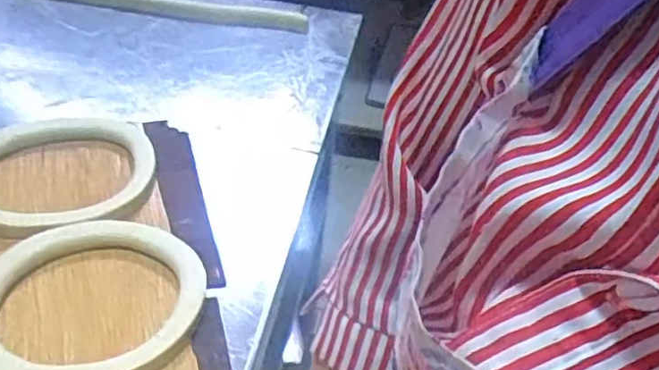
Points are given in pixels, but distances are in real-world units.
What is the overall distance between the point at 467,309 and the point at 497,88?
0.285ft

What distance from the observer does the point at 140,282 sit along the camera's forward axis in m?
0.60

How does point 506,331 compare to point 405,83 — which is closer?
point 506,331

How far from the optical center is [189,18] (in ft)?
3.30

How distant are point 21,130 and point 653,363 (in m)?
0.71

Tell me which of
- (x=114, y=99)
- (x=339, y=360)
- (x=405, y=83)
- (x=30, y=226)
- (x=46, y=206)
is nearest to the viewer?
(x=405, y=83)

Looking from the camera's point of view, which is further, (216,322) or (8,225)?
(8,225)

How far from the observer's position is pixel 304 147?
1.00m

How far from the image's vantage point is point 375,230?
34.9 centimetres

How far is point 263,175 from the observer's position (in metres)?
1.03

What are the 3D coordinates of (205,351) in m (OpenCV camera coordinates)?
(-0.100, 0.135, 0.543)

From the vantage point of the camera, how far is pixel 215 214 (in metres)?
1.04

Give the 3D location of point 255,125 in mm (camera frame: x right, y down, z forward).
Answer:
(-107, -86, 959)

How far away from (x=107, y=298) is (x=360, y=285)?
309 mm

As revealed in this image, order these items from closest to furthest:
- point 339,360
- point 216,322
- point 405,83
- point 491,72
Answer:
point 491,72, point 405,83, point 339,360, point 216,322

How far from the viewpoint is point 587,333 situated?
19.3 centimetres

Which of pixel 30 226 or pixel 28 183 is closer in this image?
pixel 30 226

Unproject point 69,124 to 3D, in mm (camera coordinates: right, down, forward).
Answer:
(-294, -68, 755)

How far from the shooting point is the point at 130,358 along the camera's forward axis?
524mm

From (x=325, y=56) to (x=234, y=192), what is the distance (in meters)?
0.25

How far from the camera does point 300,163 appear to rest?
1023 mm

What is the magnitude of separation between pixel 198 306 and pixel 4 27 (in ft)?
2.06

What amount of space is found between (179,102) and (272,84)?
0.13 meters
